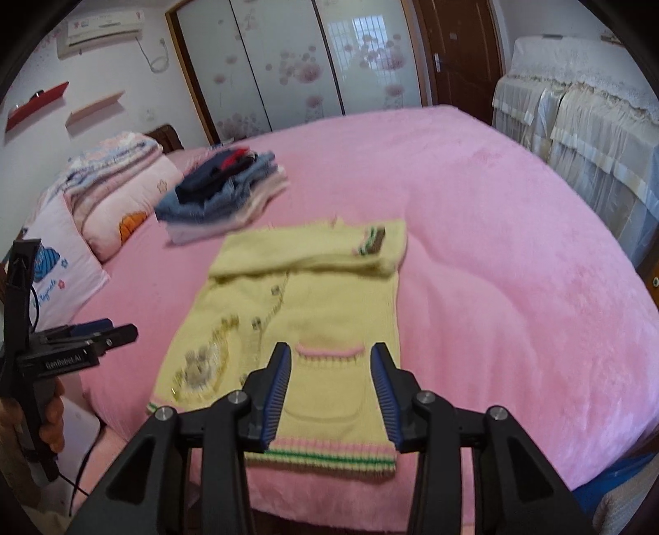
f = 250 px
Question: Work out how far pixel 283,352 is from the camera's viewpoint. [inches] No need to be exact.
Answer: 4 in

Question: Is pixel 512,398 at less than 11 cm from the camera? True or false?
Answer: false

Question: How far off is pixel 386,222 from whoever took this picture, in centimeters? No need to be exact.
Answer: 40 cm

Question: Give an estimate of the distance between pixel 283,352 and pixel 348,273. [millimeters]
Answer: 226 mm

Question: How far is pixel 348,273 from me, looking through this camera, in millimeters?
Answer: 327 mm

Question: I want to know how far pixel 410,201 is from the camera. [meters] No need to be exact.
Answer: 0.43 m

